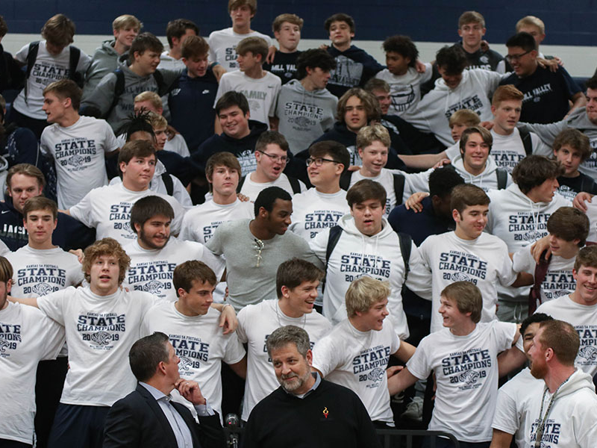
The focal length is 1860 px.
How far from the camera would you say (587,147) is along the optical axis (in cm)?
1587

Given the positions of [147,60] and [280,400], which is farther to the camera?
[147,60]

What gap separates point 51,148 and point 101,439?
194 inches

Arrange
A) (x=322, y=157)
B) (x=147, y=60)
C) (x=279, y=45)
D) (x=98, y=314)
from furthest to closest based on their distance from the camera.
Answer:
(x=279, y=45), (x=147, y=60), (x=322, y=157), (x=98, y=314)

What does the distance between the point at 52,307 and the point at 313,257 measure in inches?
80.1

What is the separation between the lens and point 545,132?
58.7 feet

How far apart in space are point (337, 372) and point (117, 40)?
9.14m

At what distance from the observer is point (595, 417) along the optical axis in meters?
9.88

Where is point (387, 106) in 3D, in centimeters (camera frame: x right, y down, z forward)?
(86, -114, 1806)

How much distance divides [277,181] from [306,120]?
2922mm

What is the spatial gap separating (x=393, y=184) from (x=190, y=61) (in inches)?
152

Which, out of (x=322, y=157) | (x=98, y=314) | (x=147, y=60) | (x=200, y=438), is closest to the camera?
(x=200, y=438)

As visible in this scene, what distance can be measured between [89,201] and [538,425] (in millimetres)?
4930

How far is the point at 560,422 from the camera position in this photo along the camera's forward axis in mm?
10181

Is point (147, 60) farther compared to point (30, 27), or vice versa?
point (30, 27)

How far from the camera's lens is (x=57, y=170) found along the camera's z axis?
53.4 feet

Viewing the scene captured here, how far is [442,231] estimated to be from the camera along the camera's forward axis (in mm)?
14269

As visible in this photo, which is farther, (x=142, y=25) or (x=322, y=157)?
(x=142, y=25)

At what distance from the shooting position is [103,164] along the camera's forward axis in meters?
16.3

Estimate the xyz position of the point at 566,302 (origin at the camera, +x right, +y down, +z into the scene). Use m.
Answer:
(1.82, 0.53, 12.62)

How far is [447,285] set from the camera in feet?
41.5

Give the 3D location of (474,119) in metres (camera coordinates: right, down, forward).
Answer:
(1.59, -0.95, 16.81)

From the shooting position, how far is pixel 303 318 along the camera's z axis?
12.2 m
